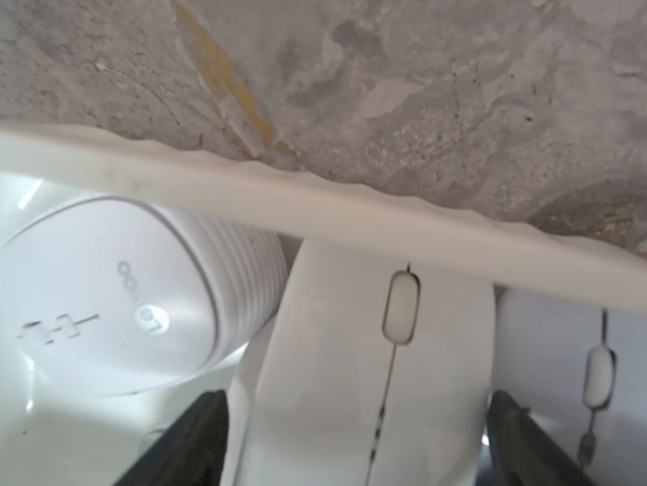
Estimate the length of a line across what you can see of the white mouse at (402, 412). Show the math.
True size ≈ 5.2 cm
Edges: (256, 382), (482, 429)
Size in the image = √((482 - 256)² + (429 - 382)²) = 231 px
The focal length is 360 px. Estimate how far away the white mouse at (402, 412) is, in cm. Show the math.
Distance = focal length × true size / size in the image = 360 × 5.2 / 231 = 8.1 cm
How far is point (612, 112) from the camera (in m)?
0.102
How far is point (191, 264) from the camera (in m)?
0.093
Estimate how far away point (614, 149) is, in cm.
10.5
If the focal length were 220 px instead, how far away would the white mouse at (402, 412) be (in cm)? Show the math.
Distance = focal length × true size / size in the image = 220 × 5.2 / 231 = 5.0 cm
